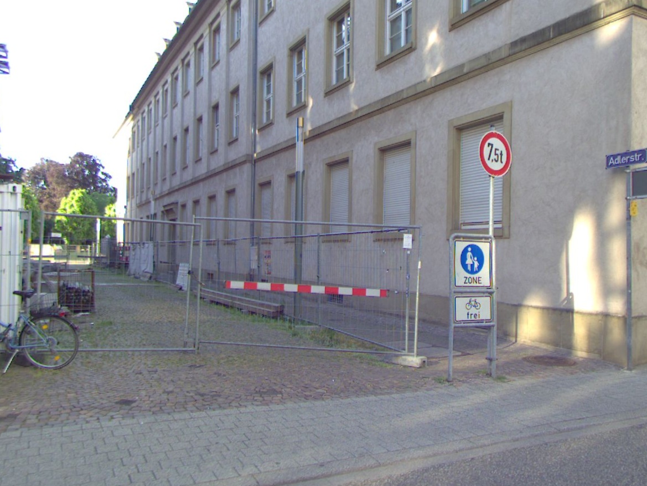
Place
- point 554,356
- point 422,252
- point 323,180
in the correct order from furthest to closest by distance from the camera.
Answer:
point 323,180 > point 422,252 > point 554,356

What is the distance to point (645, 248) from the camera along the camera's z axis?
8.38m

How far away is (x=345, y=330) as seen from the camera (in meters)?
10.2

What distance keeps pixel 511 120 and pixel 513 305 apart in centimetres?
318

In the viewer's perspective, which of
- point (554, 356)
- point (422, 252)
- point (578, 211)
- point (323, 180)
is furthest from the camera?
point (323, 180)

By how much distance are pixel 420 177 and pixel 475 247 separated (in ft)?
16.8

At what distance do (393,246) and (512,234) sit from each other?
143 inches

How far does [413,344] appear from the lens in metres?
8.82

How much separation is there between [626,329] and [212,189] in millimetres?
20561

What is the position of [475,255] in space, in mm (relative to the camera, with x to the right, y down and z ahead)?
(1982, 153, 7232)

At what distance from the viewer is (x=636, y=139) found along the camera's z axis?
8231 mm

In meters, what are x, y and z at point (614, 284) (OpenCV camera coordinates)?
(4.30, 0.59, 8.21)

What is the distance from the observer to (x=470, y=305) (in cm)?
716

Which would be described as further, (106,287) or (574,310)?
(106,287)

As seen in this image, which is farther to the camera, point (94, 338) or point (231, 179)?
point (231, 179)

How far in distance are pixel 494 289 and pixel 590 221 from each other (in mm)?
2258

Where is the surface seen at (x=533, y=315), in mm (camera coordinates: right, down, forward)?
(3572, 1186, 9435)

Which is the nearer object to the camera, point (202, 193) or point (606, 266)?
point (606, 266)

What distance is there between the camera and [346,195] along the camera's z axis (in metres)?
14.9

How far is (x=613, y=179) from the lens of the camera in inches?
323

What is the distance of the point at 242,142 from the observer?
21605mm

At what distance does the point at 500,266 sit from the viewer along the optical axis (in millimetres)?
10142

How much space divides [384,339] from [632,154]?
4.52 metres
